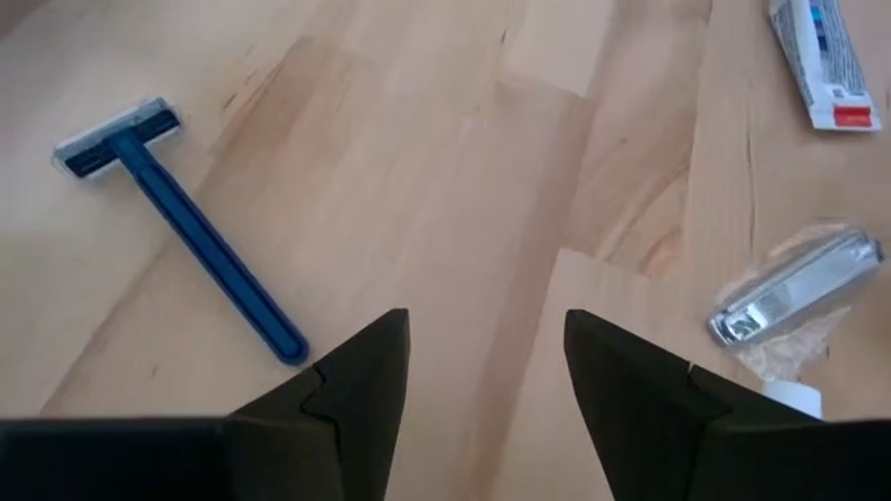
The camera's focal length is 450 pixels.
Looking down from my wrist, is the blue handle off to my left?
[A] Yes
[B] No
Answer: [A]
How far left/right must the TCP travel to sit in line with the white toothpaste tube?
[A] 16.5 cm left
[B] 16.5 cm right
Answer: [B]
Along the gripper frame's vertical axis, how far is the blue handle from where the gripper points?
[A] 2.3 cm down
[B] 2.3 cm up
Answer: [B]
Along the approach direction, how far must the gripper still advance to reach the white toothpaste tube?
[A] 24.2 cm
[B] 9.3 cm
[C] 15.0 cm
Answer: [C]
